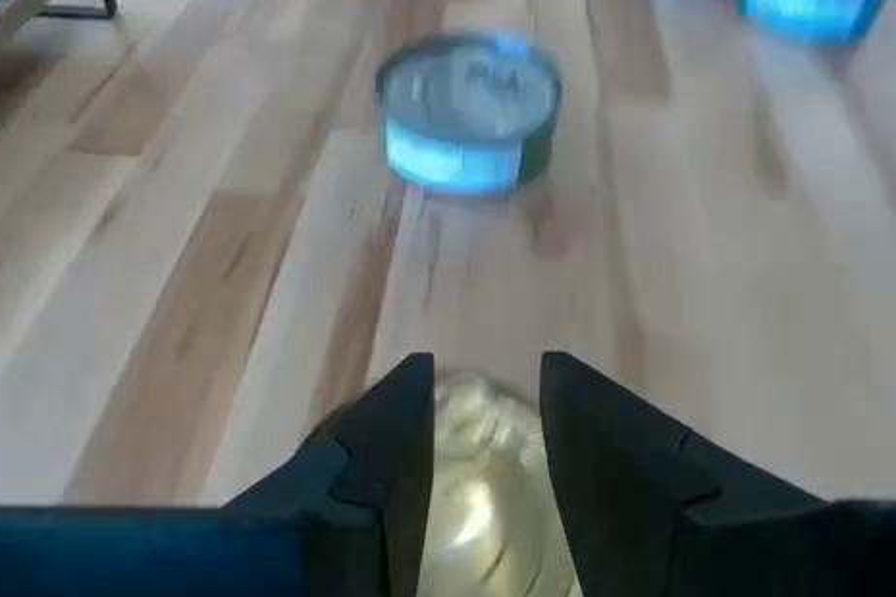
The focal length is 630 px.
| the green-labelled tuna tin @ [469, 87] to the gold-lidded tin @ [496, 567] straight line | 19.2 centimetres |
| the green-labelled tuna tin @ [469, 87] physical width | 7.3 centimetres |
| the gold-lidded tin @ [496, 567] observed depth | 18.0 centimetres |
